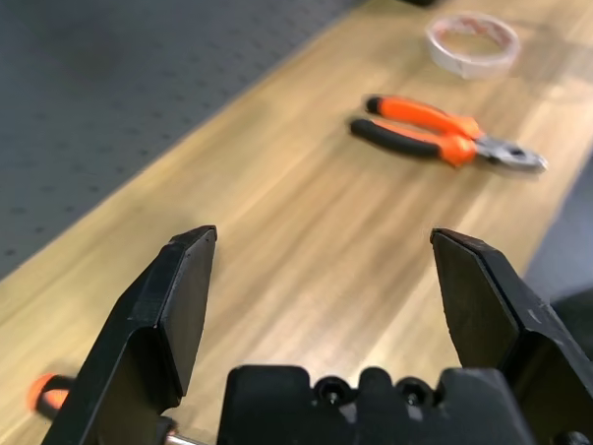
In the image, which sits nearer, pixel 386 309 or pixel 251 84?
pixel 386 309

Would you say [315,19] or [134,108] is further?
[315,19]

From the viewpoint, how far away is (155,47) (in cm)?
28.0

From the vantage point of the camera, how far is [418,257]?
27.2 centimetres

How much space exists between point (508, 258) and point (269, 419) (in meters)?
0.26

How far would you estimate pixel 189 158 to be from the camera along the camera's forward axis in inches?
13.16

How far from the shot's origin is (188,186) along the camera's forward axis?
0.32 metres

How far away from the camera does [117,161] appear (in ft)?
0.99

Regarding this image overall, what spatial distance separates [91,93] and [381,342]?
25.0 cm

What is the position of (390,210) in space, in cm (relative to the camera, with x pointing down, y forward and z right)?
(-1.0, 29.5, 7.1)

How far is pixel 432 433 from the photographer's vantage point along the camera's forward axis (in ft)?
0.17

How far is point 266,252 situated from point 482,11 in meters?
0.39

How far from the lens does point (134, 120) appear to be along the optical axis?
0.30 meters

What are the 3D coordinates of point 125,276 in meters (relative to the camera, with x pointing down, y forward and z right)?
(0.038, 0.276, -0.122)

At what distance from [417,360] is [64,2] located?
0.966 feet

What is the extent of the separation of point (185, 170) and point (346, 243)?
0.15 metres

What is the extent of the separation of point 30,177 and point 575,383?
0.982ft

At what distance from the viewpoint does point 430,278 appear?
26.2cm

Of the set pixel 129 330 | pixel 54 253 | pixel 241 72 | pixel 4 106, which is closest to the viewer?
pixel 129 330

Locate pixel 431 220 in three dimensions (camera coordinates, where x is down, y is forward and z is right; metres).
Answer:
(-0.002, 0.288, 0.100)

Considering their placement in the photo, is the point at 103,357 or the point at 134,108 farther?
the point at 134,108

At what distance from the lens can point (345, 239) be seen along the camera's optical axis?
0.28 meters

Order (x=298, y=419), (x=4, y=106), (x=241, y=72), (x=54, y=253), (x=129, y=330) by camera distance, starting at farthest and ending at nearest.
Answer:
1. (x=241, y=72)
2. (x=54, y=253)
3. (x=4, y=106)
4. (x=129, y=330)
5. (x=298, y=419)
